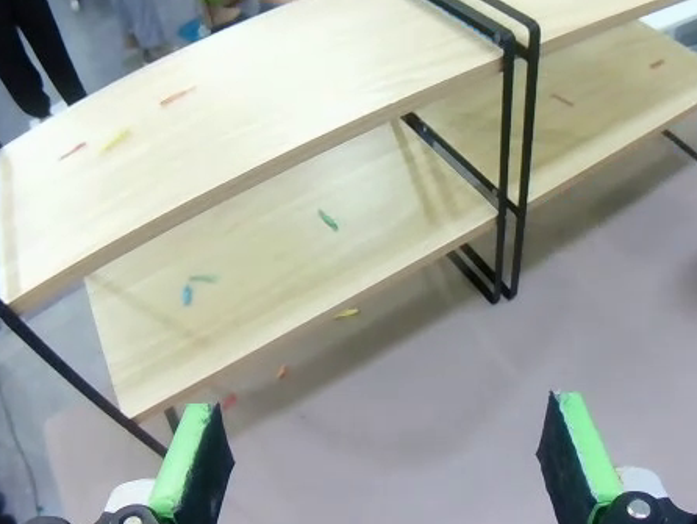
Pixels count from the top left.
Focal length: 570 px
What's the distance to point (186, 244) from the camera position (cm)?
The depth is 58.8 centimeters.
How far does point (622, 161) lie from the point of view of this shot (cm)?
Roughly 75.6 centimeters from the viewpoint.
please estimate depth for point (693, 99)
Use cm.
Approximately 58.8 centimeters.
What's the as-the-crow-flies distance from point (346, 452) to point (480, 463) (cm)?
I'd say 14.3 centimeters.
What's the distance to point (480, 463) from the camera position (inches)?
Its depth is about 21.7 inches.
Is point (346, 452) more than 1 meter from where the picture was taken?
No
